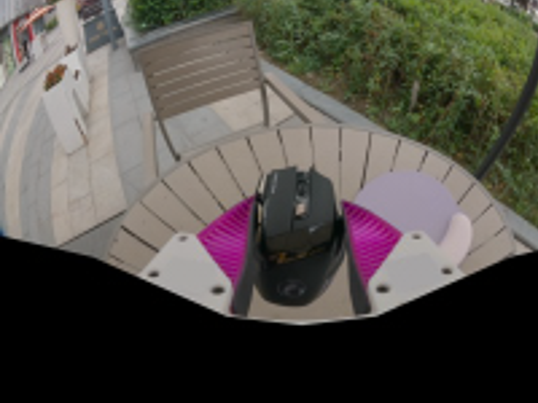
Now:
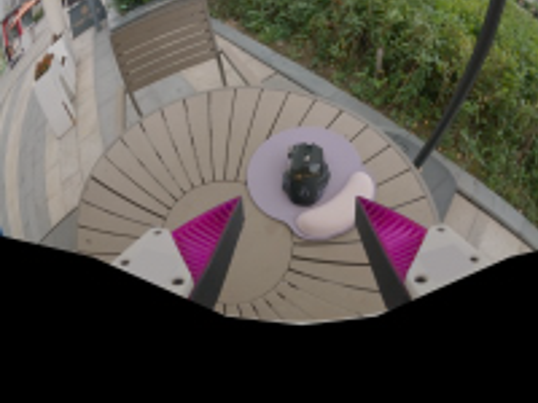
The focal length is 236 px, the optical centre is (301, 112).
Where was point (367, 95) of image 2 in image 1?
[402, 130]
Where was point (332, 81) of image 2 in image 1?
[367, 116]
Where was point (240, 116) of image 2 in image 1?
[324, 159]
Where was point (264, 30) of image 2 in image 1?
[294, 61]
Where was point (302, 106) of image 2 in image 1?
[389, 147]
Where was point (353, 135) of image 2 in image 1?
[443, 176]
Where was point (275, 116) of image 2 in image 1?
[364, 159]
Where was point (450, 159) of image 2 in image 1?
hidden
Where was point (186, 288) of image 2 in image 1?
on the gripper
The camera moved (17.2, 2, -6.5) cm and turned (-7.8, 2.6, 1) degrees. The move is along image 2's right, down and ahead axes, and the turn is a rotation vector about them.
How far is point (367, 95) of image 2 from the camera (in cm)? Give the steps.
In image 1: (402, 130)
Lens distortion: too large to triangulate
Depth ≈ 167.2 cm
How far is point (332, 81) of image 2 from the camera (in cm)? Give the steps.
In image 1: (367, 116)
Lens distortion: small
Without the rotation = (367, 116) rotated by (7.8, -2.6, -1) degrees = (356, 83)
Shift in x = 356 - 332 = 24 px
Pixels from centre = 356 - 301 = 55 px
Depth = (focal length × move right - pixels from centre × move ahead) / shift = (236 × 17.2 - 55 × (-6.5)) / 24 = (4059.2 - (-357.5)) / 24 = 4416.7 / 24 = 184.0 cm
